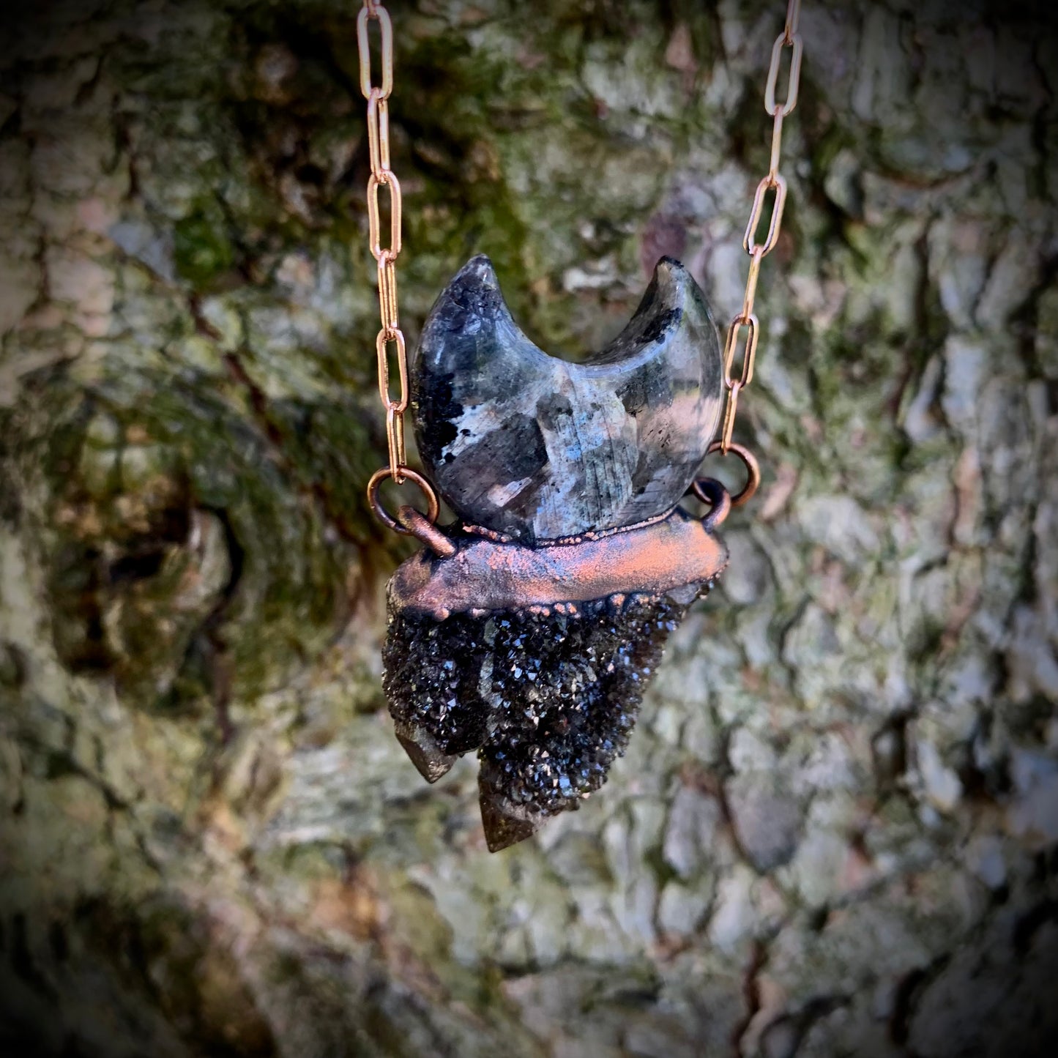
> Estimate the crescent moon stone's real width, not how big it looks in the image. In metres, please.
0.029 m.
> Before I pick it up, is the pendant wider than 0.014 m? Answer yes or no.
Yes.
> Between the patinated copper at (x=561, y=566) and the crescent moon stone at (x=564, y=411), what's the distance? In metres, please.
0.015 m.
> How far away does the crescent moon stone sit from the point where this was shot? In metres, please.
0.120 m.
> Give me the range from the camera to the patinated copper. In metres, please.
0.123 m.
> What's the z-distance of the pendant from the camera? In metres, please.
0.124 m.
